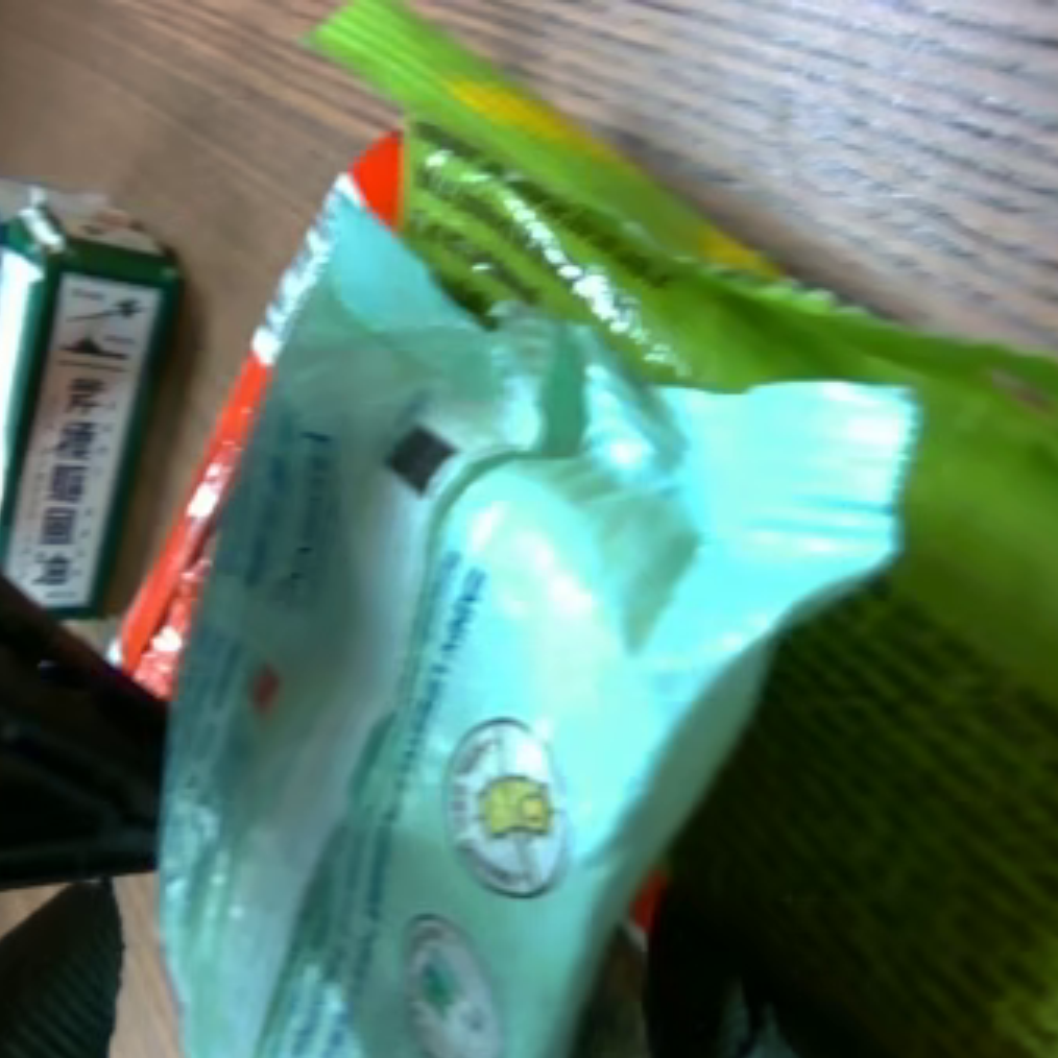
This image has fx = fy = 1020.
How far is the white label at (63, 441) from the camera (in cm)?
22.5
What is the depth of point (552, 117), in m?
0.110
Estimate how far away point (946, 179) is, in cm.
10.2
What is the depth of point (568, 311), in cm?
10.6
